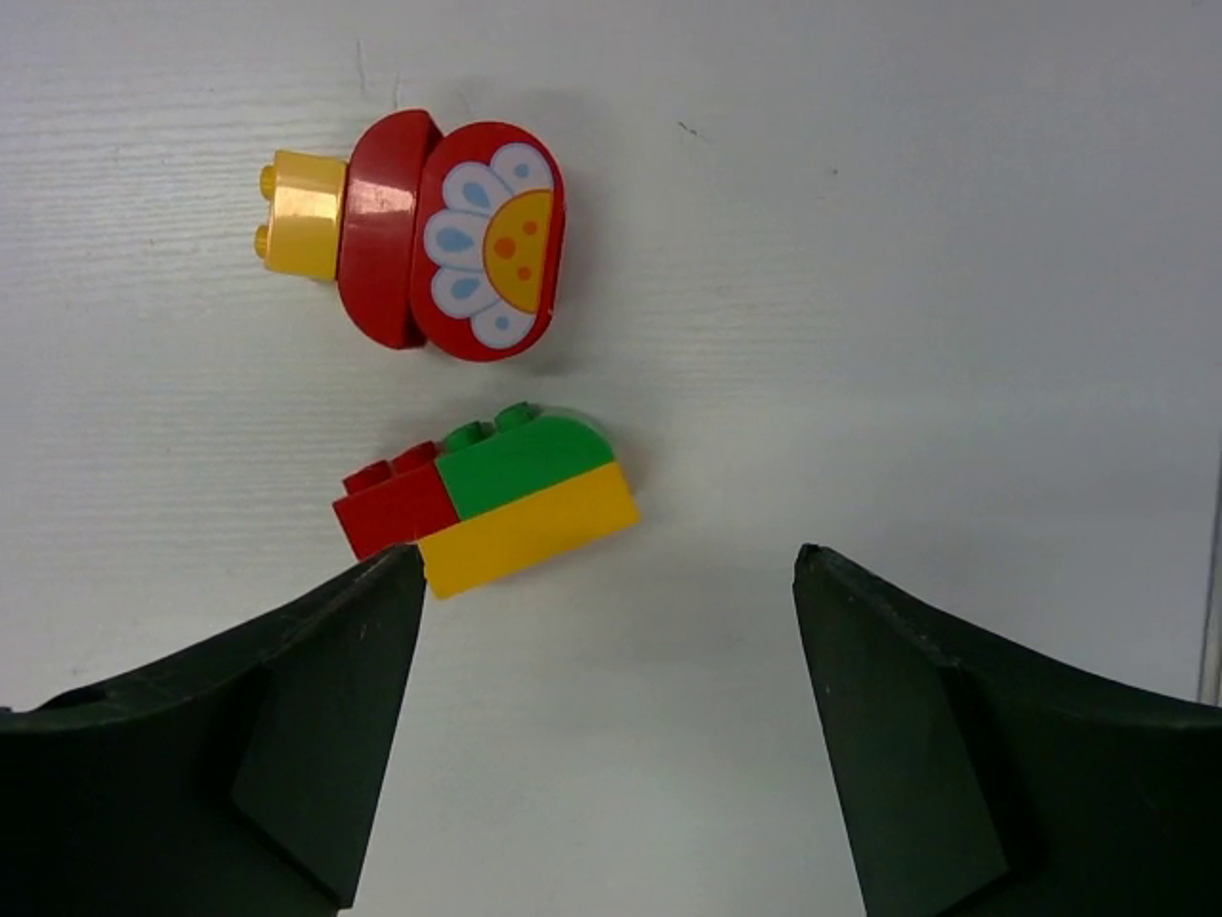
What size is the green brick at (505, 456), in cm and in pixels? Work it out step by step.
Physical size ≈ 4.3 cm
Endpoints: (443, 481), (586, 424)
Apparent size = √((586 - 443)² + (481 - 424)²) = 154 px
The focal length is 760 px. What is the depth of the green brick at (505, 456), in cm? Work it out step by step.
Distance = focal length × physical size / apparent size = 760 × 4.3 / 154 = 21.2 cm
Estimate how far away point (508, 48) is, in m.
0.220
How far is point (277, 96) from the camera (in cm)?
22.0
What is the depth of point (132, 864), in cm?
6.4
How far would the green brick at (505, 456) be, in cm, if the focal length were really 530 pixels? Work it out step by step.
Distance = focal length × physical size / apparent size = 530 × 4.3 / 154 = 14.8 cm
